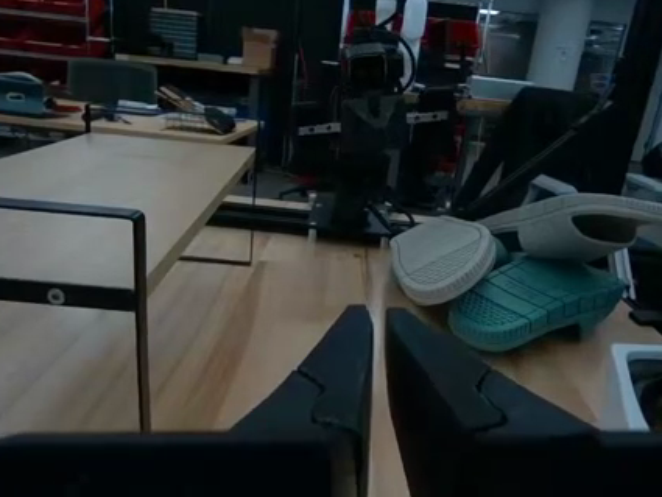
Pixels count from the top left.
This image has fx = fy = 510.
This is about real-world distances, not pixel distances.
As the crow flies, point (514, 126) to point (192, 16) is 3519 millimeters.
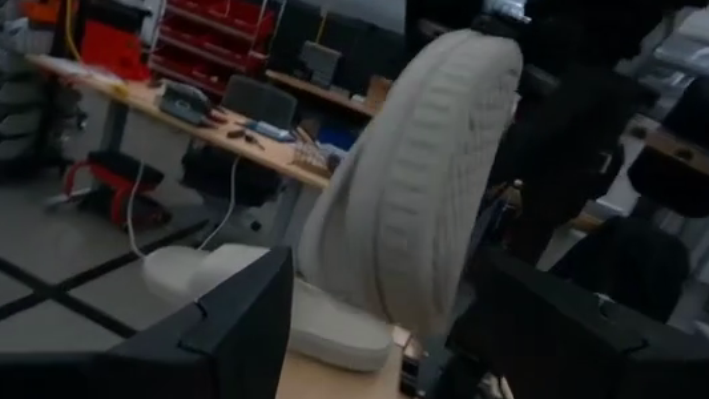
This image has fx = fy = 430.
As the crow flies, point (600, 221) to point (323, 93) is 3160 millimeters.
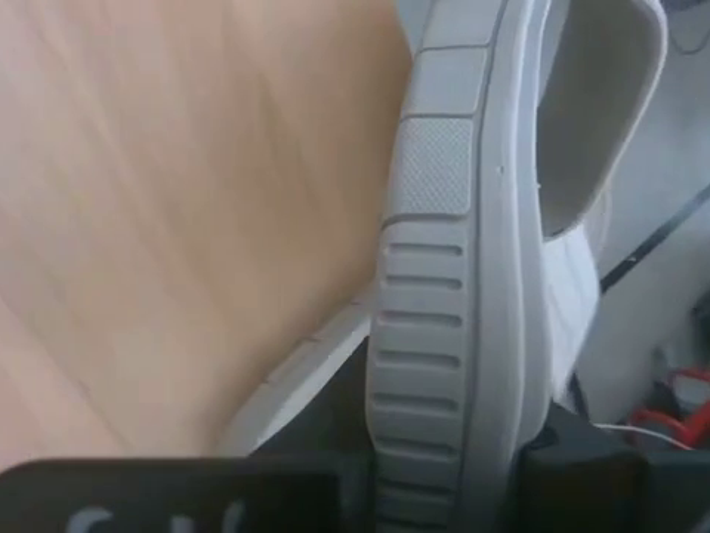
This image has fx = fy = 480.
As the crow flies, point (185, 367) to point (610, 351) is 2236 millimeters.
